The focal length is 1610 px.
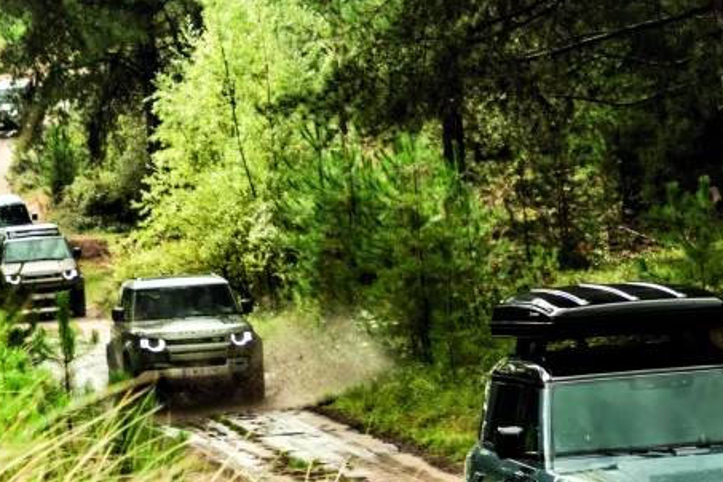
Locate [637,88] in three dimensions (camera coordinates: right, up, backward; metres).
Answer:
(4.65, 2.57, -26.80)

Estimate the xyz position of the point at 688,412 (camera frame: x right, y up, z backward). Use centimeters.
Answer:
(197, -104, -962)

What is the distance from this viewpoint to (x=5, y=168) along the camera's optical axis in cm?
7822

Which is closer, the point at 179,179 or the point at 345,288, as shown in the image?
the point at 345,288

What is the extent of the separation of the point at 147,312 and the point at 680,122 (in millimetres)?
10116

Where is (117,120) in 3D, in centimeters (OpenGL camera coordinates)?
(-894, 443, -5963)

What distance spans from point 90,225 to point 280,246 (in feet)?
85.4

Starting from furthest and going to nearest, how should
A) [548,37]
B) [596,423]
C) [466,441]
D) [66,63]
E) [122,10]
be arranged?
[122,10], [66,63], [548,37], [466,441], [596,423]

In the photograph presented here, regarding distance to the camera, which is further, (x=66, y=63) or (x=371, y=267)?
(x=66, y=63)

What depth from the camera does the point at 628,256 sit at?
28.9 m

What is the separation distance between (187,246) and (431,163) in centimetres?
1198

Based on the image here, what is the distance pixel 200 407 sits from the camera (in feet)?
82.1

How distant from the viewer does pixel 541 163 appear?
27243mm

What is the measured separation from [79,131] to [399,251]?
47165 millimetres

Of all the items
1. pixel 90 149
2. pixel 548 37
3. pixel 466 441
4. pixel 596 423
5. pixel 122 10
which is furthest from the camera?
pixel 90 149

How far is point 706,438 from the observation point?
9505 mm

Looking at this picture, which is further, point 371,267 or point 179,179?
point 179,179

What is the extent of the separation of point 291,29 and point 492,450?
25763mm

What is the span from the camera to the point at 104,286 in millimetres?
45028

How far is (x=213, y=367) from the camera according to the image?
955 inches

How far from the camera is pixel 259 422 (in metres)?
23.2

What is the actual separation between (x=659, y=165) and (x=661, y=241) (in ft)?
14.6

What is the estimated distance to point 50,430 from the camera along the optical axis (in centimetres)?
700
